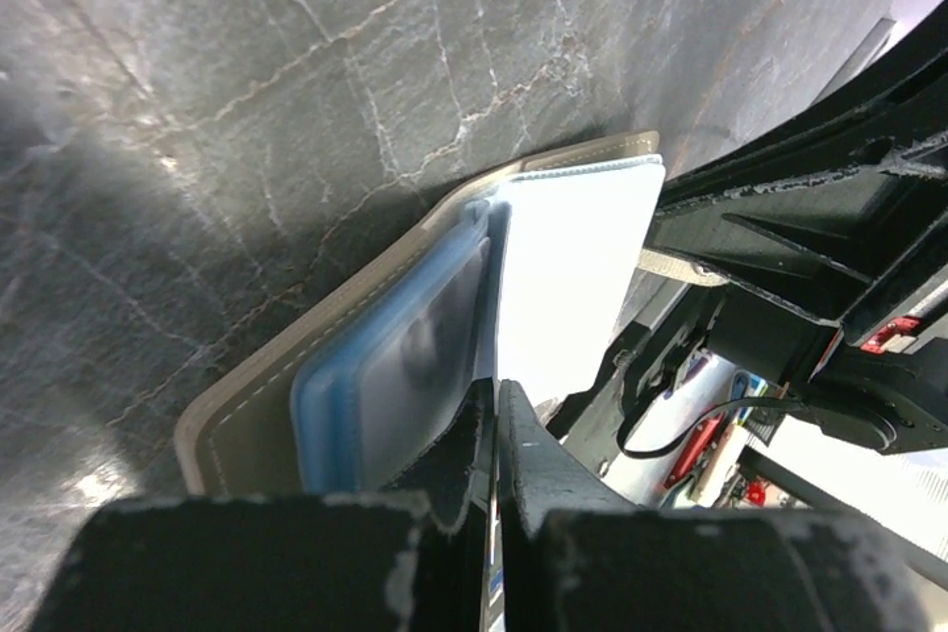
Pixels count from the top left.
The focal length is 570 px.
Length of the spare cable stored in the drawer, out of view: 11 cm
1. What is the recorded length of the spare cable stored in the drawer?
11 cm
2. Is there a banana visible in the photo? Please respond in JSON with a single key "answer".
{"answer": "no"}
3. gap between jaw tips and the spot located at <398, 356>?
About 4.5cm
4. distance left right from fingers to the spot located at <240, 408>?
Left 4.9cm
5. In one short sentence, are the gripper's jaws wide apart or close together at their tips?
The tips of the gripper's jaws are close together.
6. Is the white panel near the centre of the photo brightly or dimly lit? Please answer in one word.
Brightly
